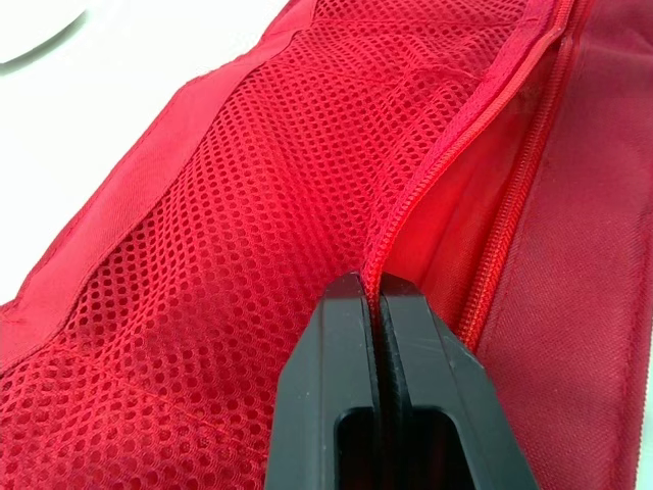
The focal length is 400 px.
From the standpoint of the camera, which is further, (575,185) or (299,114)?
(299,114)

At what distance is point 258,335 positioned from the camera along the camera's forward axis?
101mm

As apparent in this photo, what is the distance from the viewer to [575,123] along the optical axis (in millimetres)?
124

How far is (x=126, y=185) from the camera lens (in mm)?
148

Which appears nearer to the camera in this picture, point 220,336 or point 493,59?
point 220,336

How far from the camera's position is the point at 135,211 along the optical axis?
134 mm

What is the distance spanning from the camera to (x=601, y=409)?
83mm

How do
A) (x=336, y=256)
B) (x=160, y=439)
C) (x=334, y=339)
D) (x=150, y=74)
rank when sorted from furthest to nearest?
(x=150, y=74)
(x=336, y=256)
(x=160, y=439)
(x=334, y=339)

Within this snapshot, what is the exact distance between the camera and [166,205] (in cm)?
12.9

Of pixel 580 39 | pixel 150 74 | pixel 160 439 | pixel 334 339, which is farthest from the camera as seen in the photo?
pixel 150 74

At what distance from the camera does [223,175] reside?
128 millimetres

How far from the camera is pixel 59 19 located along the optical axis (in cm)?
30.0

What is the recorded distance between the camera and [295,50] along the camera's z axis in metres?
0.165

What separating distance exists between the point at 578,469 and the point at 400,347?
4.7 centimetres

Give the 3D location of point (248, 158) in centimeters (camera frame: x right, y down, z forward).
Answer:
(-2.5, -2.7, 12.7)

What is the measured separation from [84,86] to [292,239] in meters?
0.214

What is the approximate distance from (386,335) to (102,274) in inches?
3.68

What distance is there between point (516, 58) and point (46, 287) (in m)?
0.166

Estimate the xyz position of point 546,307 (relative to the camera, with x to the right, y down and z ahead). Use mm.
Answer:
(52, 15, 95)

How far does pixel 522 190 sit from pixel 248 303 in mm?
81

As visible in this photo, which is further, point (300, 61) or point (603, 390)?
point (300, 61)

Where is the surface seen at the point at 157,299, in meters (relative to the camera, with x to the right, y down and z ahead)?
(-0.047, 0.015, 0.109)

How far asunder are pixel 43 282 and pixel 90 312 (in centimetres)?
3.3
